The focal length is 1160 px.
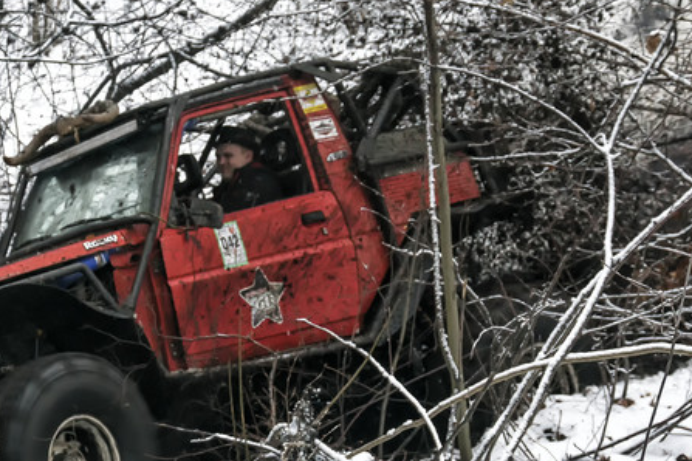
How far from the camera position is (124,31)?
35.7 ft

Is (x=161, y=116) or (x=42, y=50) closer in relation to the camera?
(x=161, y=116)

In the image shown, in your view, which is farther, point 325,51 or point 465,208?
point 325,51

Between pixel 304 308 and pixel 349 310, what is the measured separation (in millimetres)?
262

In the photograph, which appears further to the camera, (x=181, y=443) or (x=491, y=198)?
(x=491, y=198)

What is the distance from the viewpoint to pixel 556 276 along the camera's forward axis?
5.04 m

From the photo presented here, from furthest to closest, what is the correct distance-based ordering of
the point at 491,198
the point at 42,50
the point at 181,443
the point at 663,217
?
the point at 42,50 → the point at 491,198 → the point at 181,443 → the point at 663,217

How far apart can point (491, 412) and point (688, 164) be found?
105 inches

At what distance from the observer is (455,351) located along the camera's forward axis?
4.76m

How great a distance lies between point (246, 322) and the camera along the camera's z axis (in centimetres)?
579

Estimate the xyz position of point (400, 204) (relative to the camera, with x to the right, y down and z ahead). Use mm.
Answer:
(289, -136, 6207)

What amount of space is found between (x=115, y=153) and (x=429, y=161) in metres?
1.84

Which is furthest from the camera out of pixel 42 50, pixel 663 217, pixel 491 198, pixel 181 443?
pixel 42 50

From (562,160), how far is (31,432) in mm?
3165

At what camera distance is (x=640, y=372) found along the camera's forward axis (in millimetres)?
7083

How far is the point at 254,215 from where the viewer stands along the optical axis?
5844 millimetres

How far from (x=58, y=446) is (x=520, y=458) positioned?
6.89 ft

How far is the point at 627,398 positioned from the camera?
6561mm

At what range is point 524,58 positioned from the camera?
7.05 meters

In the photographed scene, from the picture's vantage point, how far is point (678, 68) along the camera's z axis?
5875 mm

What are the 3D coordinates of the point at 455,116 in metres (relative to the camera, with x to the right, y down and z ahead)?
(0.67, -0.69, 7.10)

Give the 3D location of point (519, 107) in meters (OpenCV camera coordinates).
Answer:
(1.04, -0.74, 6.99)

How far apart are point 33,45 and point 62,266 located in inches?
178
